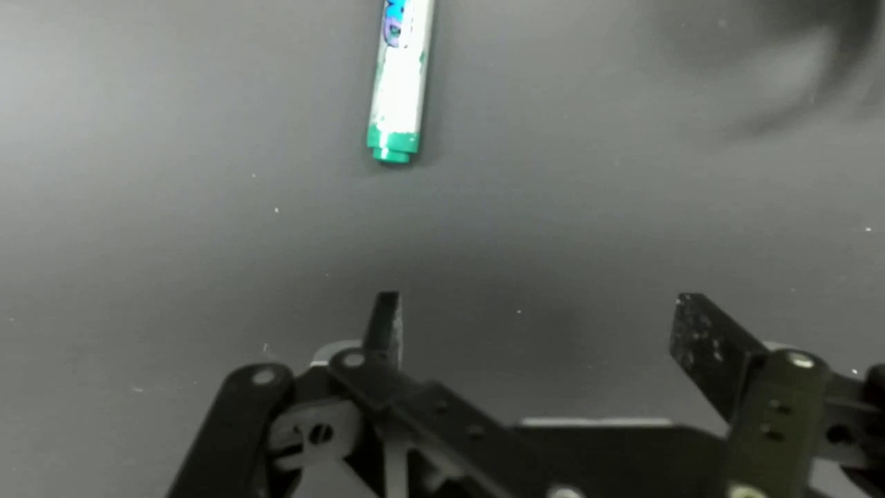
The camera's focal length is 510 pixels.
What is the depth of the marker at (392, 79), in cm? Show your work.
Real size ≈ 1.9 cm
Endpoints: (374, 77), (425, 83)
Size in pixels = sqrt((425 - 374)^2 + (83 - 77)^2) = 51 px
Depth = focal length * real size / size in pixels = 510 * 1.9 / 51 = 19.0 cm
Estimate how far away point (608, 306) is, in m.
0.227
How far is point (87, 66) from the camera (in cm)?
19.0
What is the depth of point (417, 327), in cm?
22.2
